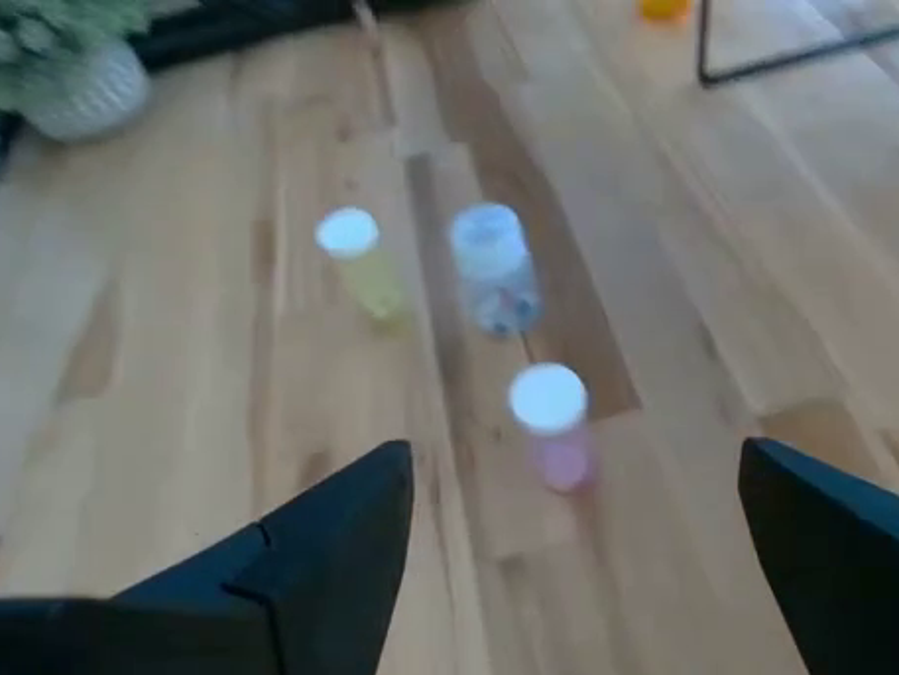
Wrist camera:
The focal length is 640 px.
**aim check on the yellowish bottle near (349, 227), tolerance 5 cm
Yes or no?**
No.

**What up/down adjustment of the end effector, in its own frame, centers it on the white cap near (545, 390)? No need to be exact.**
4 cm down.

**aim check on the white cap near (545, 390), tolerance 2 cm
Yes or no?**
No.

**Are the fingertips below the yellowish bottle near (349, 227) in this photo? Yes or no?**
Yes.

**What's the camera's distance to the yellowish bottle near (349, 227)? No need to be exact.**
30 cm.

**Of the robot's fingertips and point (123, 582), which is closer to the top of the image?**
The robot's fingertips.

